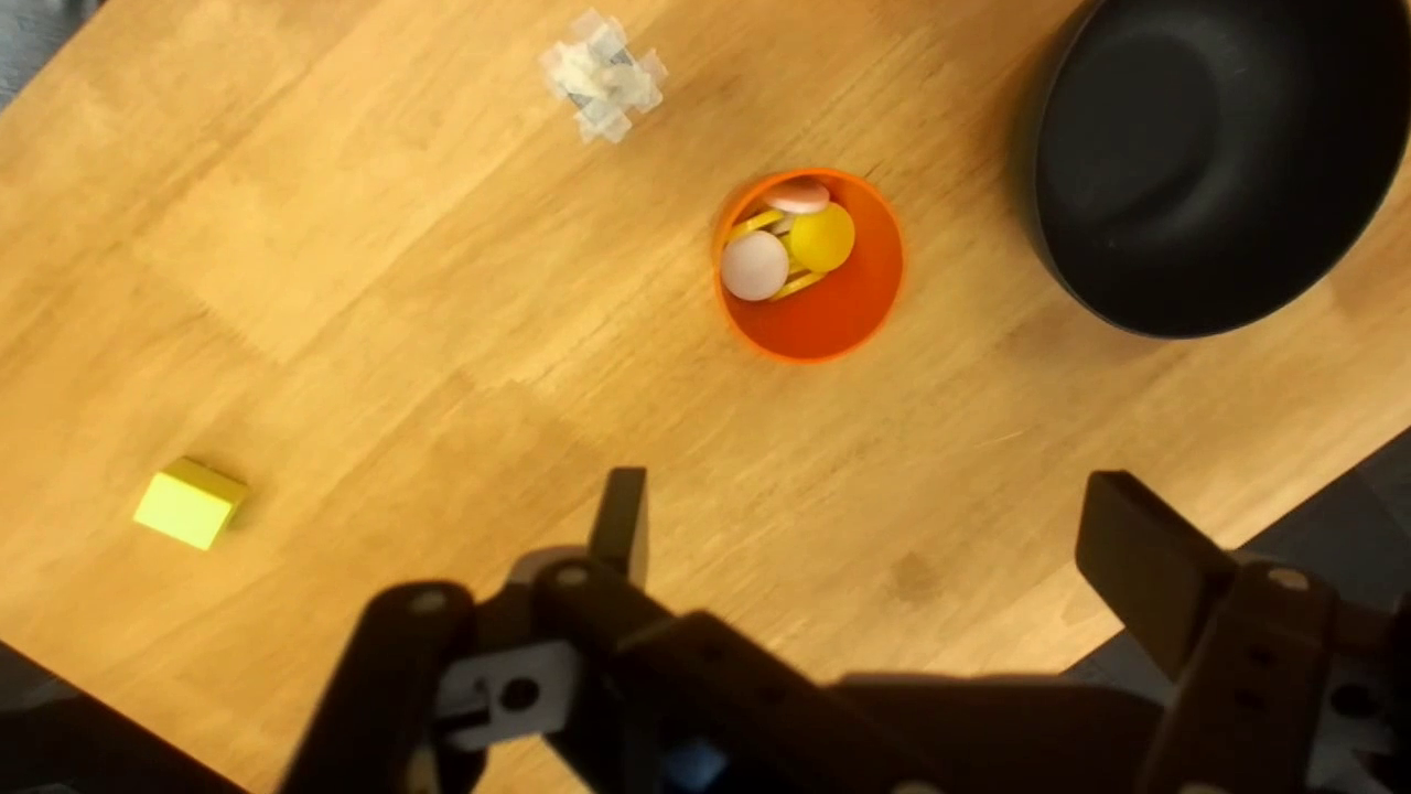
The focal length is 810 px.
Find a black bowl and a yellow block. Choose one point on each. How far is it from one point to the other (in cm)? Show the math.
Black bowl: at (1227, 117), depth ≈ 38.8 cm
Yellow block: at (193, 497), depth ≈ 38.2 cm
Offset in the image plane ≈ 52.4 cm
Depth offset = 38.8 - 38.2 = 0.6 cm
Total distance = √(offset in the image plane² + depth offset²) = √(52.4² + 0.6²) = 52.4 cm
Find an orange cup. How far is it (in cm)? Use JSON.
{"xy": [810, 326], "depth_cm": 34.7}
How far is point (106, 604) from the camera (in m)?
0.425
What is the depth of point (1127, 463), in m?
0.462
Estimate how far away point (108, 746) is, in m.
1.191
